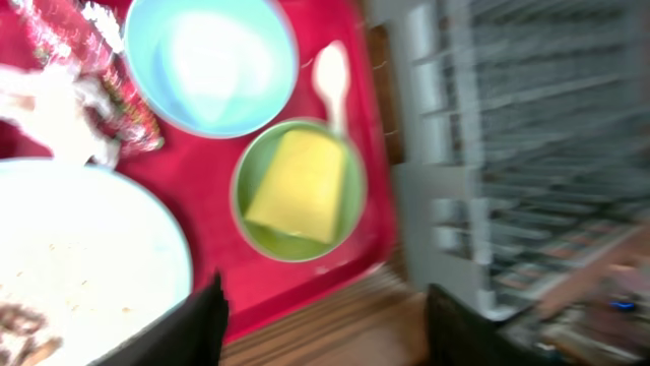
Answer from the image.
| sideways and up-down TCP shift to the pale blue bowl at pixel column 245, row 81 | Left: 69 mm, up: 26 mm |
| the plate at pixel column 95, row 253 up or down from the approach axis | Down |
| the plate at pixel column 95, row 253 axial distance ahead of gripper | 125 mm |
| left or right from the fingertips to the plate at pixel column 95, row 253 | Left |
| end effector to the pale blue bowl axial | 222 mm |
